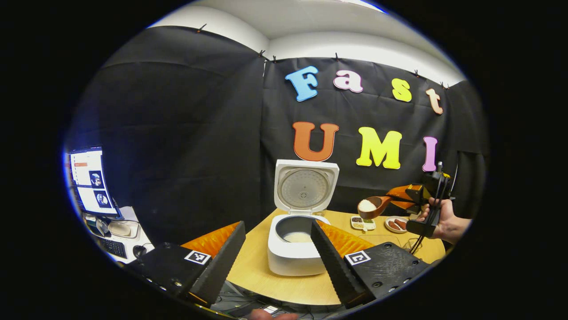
How do the surface at (313,217) and the surface at (193,113) compare, which is closer to the camera?

the surface at (313,217)

Give the depth of the cooker at pixel (295,249) relative to the camera. Measure in cm.

28 centimeters

distance camera the surface at (289,238)
Measure in cm.

47 centimeters

How far is the surface at (317,71) from where the picture was taken in cm?

85 centimeters

Which is closest to the camera between the surface at (169,210) and the surface at (393,108)?

the surface at (169,210)

depth from camera for the surface at (315,152)
Measure in cm.

91 centimeters

What's the distance between the cooker at pixel (295,249) and the surface at (169,210) in cm?

66 centimeters

